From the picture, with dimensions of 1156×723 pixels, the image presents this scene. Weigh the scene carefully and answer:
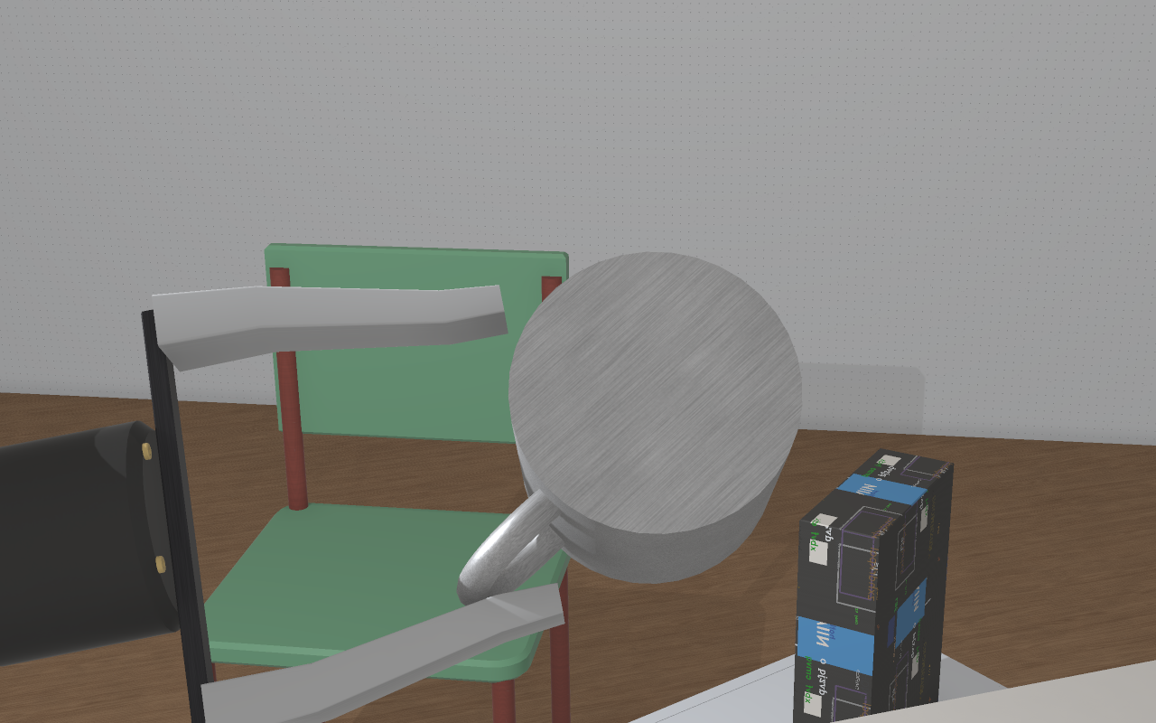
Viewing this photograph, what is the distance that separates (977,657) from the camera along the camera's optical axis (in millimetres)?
2848

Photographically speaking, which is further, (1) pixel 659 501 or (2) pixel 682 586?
(2) pixel 682 586

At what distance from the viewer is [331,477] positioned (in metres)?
3.624

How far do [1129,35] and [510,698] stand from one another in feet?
7.229

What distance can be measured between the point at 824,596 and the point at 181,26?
2.889 metres

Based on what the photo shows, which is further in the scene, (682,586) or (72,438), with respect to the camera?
(682,586)

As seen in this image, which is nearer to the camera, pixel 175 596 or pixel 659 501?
pixel 659 501

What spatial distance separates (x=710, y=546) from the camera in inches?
19.18

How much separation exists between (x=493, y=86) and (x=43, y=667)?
1.602 metres

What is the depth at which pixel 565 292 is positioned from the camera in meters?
0.474

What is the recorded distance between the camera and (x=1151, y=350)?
365.3cm

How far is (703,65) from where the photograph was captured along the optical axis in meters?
3.603

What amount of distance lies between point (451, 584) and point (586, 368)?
1.707 meters

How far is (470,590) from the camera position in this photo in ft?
1.570

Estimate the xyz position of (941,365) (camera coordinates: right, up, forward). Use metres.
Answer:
(0.829, -0.009, 3.743)

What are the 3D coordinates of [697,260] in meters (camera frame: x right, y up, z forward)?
(0.035, 0.029, 0.476)

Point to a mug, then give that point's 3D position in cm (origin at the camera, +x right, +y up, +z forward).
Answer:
[643,424], at (1.8, -1.8, 46.1)

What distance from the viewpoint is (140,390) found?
13.447ft
